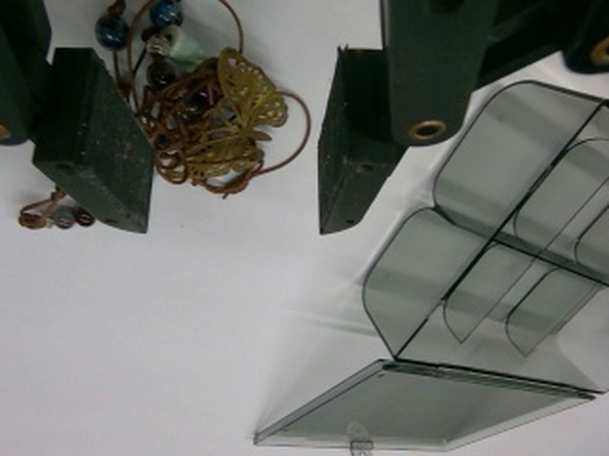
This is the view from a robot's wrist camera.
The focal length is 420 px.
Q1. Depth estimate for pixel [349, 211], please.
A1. 8.9 centimetres

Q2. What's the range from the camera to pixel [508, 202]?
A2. 15.6 centimetres

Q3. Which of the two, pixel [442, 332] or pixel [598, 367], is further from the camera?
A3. Pixel [598, 367]

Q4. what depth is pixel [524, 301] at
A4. 26.8 centimetres

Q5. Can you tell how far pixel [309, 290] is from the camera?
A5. 20.7 centimetres

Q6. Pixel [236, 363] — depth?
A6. 21.9 centimetres

